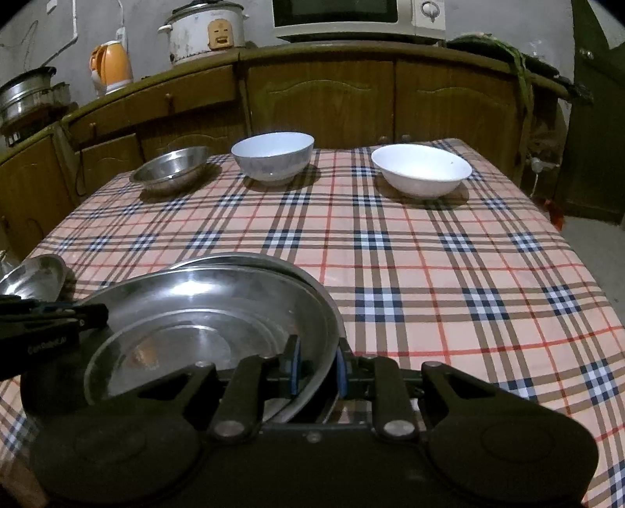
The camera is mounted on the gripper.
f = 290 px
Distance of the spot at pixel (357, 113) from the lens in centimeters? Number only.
63.0
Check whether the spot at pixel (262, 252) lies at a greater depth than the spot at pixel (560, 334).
Yes.
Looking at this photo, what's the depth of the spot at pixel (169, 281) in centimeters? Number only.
21.8
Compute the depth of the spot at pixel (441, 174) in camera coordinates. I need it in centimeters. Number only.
40.5
